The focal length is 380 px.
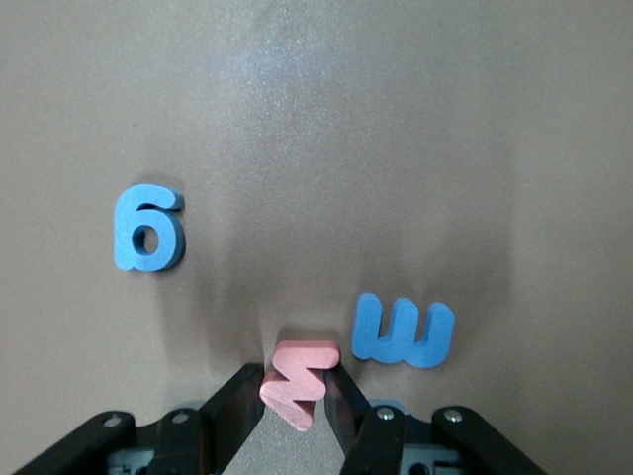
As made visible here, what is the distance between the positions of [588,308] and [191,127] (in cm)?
16.9

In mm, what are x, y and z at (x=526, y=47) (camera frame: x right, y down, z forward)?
(77, -71, 140)

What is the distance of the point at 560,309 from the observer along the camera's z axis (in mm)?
149

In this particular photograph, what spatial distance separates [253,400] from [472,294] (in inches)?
3.70

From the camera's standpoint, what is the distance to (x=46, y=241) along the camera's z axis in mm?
151

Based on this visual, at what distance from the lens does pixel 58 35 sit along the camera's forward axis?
14.3cm

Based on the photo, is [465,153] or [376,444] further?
[465,153]

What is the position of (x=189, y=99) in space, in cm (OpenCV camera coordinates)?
(-4.9, -5.3, 14.5)

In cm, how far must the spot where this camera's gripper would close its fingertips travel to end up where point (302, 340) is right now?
2.3

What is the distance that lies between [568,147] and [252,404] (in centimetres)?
15.4

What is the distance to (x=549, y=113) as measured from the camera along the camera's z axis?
14.2 cm

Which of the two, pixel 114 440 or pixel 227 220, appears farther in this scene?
pixel 227 220

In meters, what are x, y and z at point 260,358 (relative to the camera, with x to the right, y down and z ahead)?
(-0.023, 0.048, 0.153)

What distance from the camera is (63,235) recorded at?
5.92 inches

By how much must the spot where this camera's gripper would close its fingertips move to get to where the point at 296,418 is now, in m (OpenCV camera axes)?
(0.002, 0.007, -0.021)

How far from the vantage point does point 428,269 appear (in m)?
0.15

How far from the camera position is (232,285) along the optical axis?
0.494 ft

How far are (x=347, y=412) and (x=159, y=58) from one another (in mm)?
142

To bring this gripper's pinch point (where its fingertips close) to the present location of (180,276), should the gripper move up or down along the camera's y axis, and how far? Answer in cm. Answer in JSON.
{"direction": "up", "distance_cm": 4.5}

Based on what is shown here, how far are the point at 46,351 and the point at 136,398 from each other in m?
0.04

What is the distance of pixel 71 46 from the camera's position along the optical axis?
14.4 centimetres

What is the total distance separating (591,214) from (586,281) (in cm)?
2.6

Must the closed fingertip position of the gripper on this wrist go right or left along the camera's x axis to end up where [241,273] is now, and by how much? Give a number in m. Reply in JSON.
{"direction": "left", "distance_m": 0.019}

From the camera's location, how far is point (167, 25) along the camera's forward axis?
0.14 m

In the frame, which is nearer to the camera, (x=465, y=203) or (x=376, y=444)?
(x=376, y=444)
